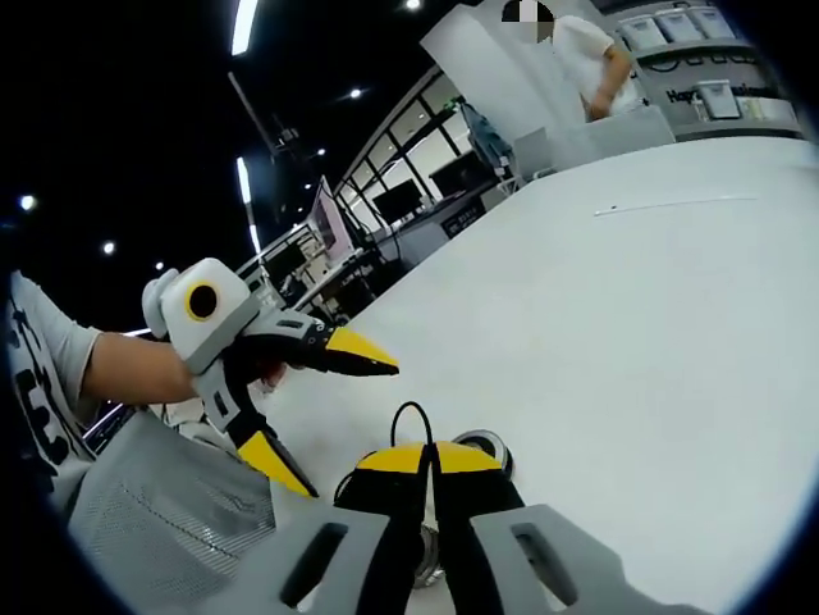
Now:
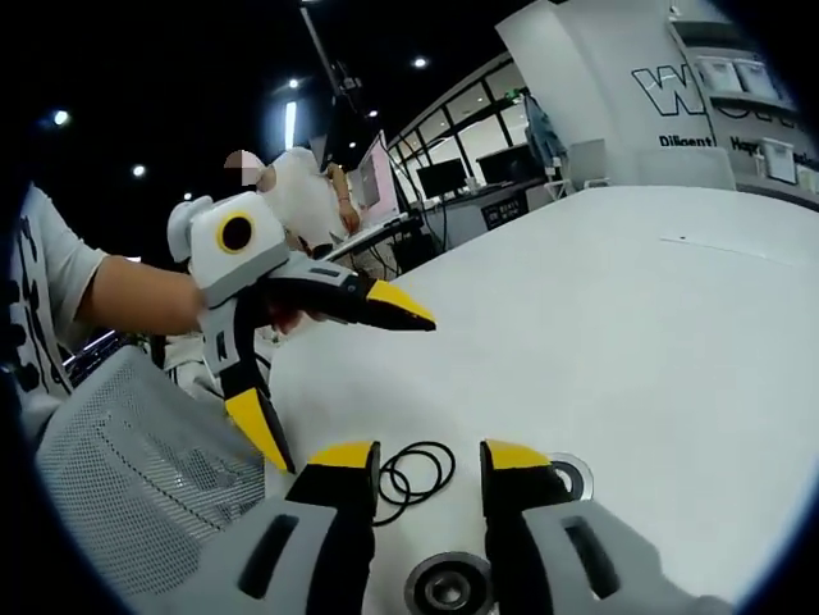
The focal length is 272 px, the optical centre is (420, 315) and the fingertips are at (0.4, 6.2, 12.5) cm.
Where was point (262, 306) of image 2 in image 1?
[250, 361]
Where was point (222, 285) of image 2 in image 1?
[202, 352]
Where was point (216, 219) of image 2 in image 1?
[182, 292]
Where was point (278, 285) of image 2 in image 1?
[253, 341]
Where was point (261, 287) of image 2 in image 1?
[240, 345]
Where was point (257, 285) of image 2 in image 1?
[236, 343]
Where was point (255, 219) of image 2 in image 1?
[217, 285]
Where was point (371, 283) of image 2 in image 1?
[331, 331]
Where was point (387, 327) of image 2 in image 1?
[354, 373]
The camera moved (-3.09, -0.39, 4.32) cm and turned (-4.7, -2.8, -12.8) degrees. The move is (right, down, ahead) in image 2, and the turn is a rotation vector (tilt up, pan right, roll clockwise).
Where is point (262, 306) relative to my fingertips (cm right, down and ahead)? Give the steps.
Match in image 1: (250, 361)
Lens distortion: too large to triangulate
Depth ~ 19.0 cm
Right of the camera ~ -12.5 cm
Down from the camera ~ -0.7 cm
From the fingertips = (right, down, depth) - fingertips = (-12.5, -0.7, 19.0) - (0.4, 6.2, 12.5) = (-12.9, -6.9, 6.5) cm
Would closing now pinch that exact spot? no
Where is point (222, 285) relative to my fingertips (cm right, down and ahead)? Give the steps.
Match in image 1: (202, 352)
Lens distortion: too large to triangulate
Depth ~ 14.7 cm
Right of the camera ~ -13.4 cm
Down from the camera ~ -2.1 cm
From the fingertips = (right, down, depth) - fingertips = (-13.4, -2.1, 14.7) - (0.4, 6.2, 12.5) = (-13.8, -8.3, 2.2) cm
Would closing now pinch that exact spot? no
